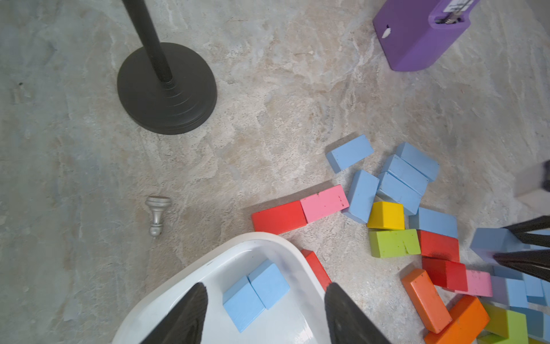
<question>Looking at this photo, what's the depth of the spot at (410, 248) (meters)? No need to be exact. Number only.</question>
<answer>0.24</answer>
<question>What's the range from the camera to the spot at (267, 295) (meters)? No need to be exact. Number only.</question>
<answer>0.18</answer>
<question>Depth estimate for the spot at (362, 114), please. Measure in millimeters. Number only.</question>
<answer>287</answer>
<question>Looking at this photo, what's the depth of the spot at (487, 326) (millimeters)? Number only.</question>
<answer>241</answer>
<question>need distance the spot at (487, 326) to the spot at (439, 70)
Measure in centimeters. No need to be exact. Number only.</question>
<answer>37</answer>
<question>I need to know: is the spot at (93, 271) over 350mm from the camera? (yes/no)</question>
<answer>no</answer>
